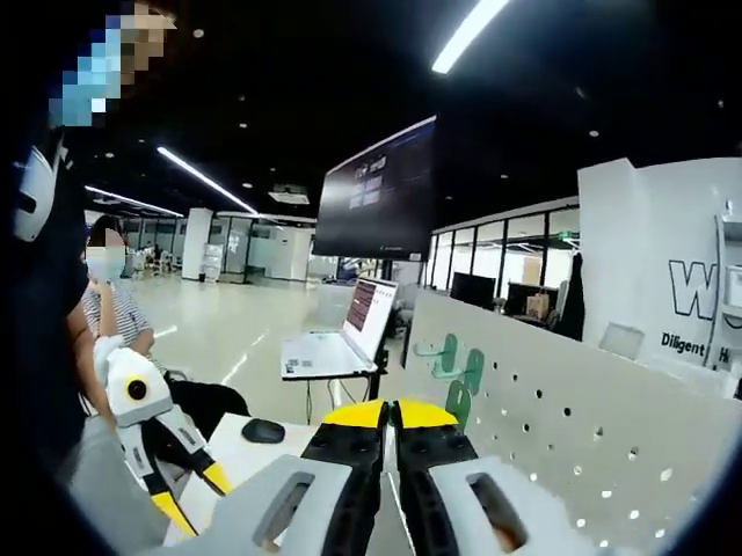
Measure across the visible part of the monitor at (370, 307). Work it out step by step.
Actual size ≈ 22.5 cm
Endpoints: (357, 348), (379, 280)
Size in pixels = √((379 − 357)² + (348 − 280)²) = 71 px
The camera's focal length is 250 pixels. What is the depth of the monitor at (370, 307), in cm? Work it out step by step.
Depth = focal length × actual size ÷ size in pixels = 250 × 22.5 ÷ 71 = 79.2 cm
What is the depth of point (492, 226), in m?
4.414
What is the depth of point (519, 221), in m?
3.883
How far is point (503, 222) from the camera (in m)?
4.200
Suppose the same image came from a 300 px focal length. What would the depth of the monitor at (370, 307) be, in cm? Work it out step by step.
Depth = focal length × actual size ÷ size in pixels = 300 × 22.5 ÷ 71 = 95.1 cm
